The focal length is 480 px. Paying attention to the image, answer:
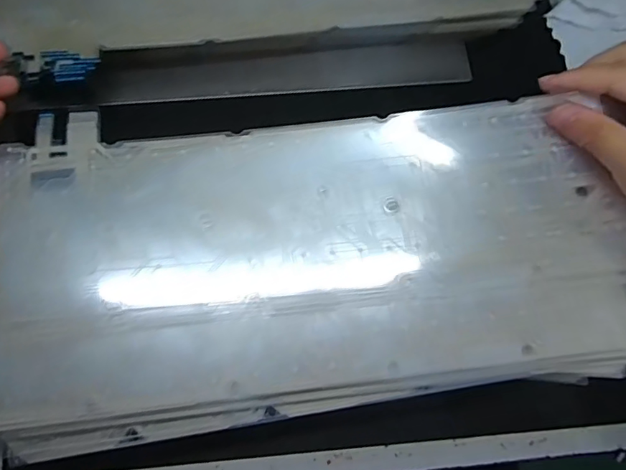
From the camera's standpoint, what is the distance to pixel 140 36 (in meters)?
0.387

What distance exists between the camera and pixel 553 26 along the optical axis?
474mm

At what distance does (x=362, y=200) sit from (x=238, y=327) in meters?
0.121

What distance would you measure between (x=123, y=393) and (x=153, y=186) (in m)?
0.138

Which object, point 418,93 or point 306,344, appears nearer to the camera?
point 306,344

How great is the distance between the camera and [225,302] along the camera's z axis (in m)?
0.303

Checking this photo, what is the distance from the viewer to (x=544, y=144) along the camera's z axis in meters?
0.349

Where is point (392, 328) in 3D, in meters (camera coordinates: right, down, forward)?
(0.049, 0.061, 0.308)

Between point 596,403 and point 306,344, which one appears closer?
point 306,344

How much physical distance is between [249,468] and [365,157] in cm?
23.2

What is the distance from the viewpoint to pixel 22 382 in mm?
276

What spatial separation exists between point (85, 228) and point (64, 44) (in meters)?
0.163

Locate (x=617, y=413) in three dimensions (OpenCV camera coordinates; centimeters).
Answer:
(23.0, 13.9, 38.3)

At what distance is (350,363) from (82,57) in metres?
0.302

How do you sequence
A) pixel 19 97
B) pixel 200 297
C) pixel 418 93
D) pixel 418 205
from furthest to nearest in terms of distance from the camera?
pixel 418 93
pixel 19 97
pixel 418 205
pixel 200 297

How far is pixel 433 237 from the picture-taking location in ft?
1.101

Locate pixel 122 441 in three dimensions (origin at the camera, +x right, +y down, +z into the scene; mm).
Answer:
(-123, 133, 288)

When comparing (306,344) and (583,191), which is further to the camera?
(583,191)

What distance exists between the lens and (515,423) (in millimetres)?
394

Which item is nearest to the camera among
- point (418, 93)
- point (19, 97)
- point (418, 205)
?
point (418, 205)

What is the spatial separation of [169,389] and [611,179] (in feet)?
1.046

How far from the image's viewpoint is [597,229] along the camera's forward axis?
343mm

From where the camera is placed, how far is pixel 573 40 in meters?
0.472
